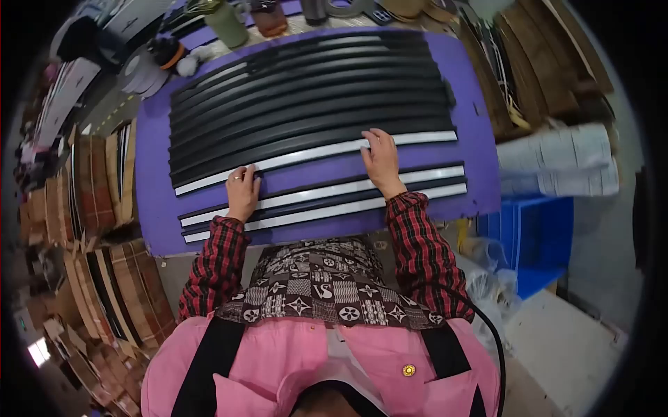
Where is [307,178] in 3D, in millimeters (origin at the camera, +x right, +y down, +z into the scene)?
(-37, -98, 502)

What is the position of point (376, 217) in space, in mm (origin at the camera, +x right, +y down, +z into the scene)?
(129, -5, 510)

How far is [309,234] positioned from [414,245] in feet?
0.899

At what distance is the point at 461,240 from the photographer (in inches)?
47.32

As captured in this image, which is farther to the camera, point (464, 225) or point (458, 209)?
point (464, 225)

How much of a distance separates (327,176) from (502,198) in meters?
1.046

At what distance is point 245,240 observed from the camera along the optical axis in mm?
424

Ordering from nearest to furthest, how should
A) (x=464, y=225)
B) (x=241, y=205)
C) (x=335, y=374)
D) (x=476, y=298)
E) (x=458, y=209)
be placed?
(x=335, y=374), (x=241, y=205), (x=458, y=209), (x=476, y=298), (x=464, y=225)

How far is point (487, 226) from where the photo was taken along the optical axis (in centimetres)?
104.9

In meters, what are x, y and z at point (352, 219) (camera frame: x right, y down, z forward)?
(0.072, 0.000, 0.514)

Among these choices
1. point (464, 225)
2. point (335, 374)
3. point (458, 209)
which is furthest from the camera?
point (464, 225)

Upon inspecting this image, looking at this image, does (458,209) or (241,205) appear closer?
(241,205)

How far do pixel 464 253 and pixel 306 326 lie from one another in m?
1.305

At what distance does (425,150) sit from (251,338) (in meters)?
0.511

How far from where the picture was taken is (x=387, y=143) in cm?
37.8

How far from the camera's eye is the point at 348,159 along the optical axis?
0.487 meters

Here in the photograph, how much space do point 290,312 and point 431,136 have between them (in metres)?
0.491

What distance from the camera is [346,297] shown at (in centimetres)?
21.9

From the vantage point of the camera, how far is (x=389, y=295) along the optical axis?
8.89 inches

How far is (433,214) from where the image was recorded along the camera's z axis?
1.634 feet

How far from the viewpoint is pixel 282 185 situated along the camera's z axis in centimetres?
51.1

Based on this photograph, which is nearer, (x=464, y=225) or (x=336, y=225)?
(x=336, y=225)

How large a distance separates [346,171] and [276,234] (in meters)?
0.234
